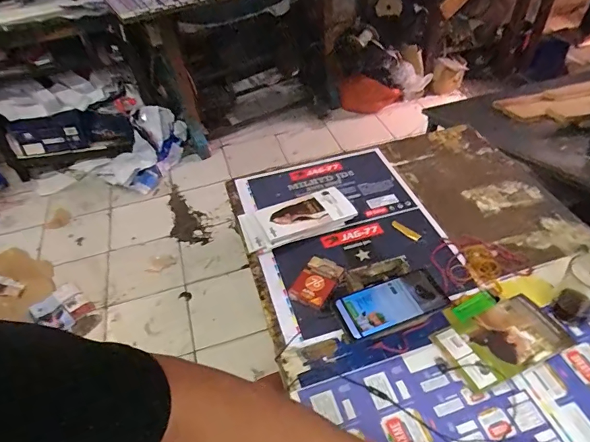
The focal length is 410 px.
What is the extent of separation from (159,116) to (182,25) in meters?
0.48

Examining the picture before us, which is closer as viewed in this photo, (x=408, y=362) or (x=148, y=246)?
(x=408, y=362)

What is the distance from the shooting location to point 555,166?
1104 millimetres

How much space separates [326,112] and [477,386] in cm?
202.9

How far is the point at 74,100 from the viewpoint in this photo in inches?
89.42

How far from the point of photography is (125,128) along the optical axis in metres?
2.27

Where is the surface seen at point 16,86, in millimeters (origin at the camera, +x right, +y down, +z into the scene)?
(-1417, -685, 2099)

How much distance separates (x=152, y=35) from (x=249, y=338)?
5.281 feet

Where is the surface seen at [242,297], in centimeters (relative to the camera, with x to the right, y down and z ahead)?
(-20.1, 29.3, 157.7)

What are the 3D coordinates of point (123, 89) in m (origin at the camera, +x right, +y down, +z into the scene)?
(-0.926, -0.706, 2.220)

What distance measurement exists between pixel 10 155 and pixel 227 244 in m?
1.58

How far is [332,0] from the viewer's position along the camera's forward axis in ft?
7.58

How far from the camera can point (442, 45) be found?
91.16 inches

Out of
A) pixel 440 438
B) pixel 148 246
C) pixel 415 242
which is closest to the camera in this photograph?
pixel 440 438

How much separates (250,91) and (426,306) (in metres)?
2.33

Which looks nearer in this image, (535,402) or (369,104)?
(535,402)

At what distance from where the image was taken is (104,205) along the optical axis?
2.09 metres

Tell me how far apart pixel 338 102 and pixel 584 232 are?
1.80 metres

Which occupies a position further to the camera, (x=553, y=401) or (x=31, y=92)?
(x=31, y=92)

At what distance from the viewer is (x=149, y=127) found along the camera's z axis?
2219 mm

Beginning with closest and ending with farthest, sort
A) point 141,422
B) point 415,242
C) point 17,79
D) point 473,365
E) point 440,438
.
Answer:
point 141,422 → point 440,438 → point 473,365 → point 415,242 → point 17,79

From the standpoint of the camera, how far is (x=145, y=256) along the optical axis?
183.6 cm

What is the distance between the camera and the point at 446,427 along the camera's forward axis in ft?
1.72
